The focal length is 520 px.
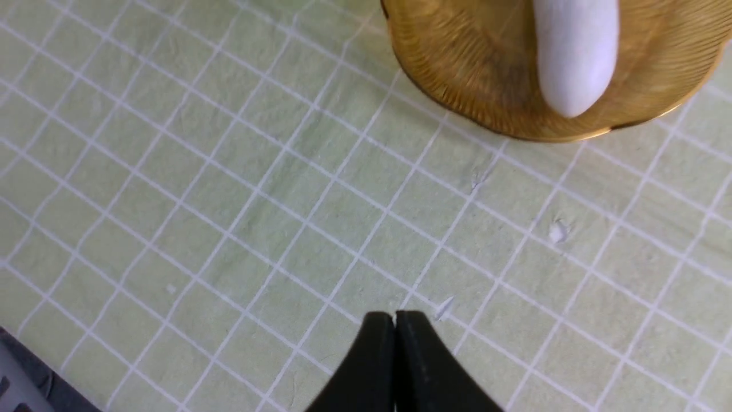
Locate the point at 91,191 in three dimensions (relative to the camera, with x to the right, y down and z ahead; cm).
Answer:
(-23.3, -1.9, 42.4)

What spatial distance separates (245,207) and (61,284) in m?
0.16

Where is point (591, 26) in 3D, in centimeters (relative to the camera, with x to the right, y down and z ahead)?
(13.8, -12.2, 33.7)

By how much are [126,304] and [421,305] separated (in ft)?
0.75

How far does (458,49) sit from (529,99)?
67 mm

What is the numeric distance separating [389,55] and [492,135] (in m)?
0.10

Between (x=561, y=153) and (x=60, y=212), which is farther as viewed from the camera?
(x=60, y=212)

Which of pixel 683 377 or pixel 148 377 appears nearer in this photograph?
pixel 683 377

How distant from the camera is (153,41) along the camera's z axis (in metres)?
0.44

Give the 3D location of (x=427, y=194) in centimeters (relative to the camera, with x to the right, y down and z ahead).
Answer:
(3.8, -1.6, 38.8)

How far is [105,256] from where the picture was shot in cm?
41.2

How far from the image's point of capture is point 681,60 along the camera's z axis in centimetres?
35.9

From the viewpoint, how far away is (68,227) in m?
0.42

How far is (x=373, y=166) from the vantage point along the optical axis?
39.7cm

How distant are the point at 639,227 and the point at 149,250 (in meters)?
0.36

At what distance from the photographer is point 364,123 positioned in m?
0.40

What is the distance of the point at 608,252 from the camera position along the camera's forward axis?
0.36m

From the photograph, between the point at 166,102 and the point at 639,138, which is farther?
the point at 166,102

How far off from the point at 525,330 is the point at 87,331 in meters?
0.33

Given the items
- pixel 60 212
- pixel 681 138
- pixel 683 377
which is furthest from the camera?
pixel 60 212

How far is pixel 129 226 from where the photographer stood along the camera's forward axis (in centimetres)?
41.4

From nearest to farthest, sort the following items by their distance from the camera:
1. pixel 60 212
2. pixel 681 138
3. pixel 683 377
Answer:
pixel 683 377 → pixel 681 138 → pixel 60 212

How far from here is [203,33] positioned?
0.43m
